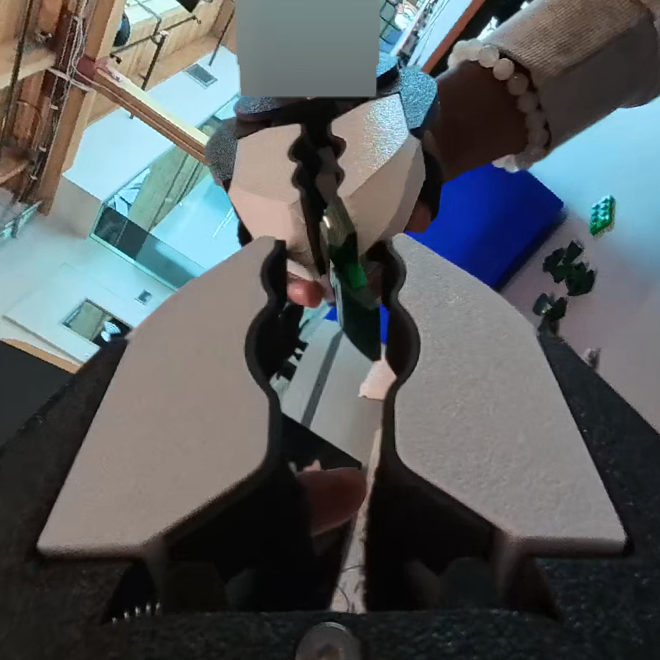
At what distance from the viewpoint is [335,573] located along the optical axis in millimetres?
442

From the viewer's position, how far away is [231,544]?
0.242ft

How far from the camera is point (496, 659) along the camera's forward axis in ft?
0.17

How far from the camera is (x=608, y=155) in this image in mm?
439

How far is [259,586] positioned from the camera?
0.40 meters

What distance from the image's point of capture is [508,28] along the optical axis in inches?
10.76

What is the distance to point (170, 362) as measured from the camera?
90mm

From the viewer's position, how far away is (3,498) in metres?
0.07
